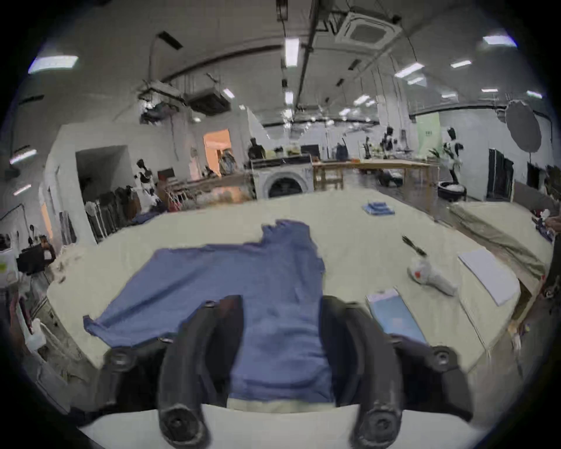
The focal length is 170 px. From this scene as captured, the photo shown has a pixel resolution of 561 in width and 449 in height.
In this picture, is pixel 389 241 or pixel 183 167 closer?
pixel 389 241

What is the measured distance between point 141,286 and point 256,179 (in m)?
1.416

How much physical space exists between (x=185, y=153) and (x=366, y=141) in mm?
7198

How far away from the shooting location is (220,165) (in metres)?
1.824

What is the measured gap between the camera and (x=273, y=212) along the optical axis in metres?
0.873

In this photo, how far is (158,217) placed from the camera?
112.7cm

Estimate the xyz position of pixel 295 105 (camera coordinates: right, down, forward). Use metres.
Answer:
(0.771, -6.089, 7.066)

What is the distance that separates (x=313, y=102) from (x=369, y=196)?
8738 millimetres

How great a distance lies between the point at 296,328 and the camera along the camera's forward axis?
23.7 cm

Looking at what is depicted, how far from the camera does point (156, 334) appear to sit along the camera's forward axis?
0.232 metres

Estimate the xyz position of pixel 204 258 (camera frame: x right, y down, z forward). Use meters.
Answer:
(-0.254, 0.112, 0.509)

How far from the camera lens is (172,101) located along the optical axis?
4.186 m

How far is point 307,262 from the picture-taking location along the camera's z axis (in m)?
0.406

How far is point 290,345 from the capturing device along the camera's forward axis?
215 mm

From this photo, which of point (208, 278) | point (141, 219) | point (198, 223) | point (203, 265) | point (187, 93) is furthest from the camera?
point (187, 93)

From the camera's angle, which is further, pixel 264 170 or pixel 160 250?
pixel 264 170

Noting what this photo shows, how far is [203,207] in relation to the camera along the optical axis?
1.911 metres

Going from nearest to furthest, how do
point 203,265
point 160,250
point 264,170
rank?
point 203,265
point 160,250
point 264,170

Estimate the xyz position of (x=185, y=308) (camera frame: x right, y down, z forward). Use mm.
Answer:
(-218, 193, 312)

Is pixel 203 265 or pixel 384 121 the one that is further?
pixel 384 121

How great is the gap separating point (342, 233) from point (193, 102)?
6241 mm

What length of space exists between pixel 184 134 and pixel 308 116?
596.6 cm

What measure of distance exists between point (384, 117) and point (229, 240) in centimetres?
740.2
